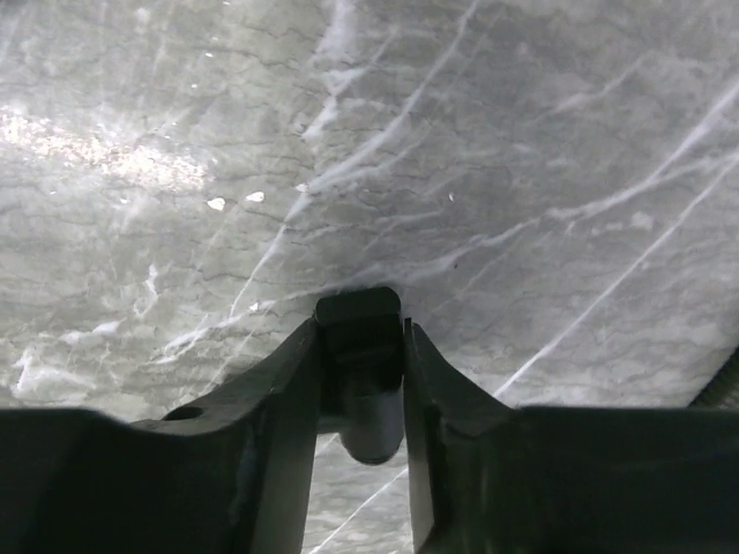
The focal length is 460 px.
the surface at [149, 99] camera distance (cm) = 11.0
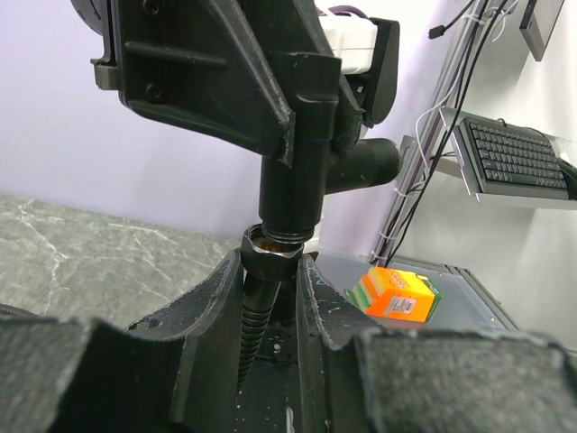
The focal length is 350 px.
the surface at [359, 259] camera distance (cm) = 85.4
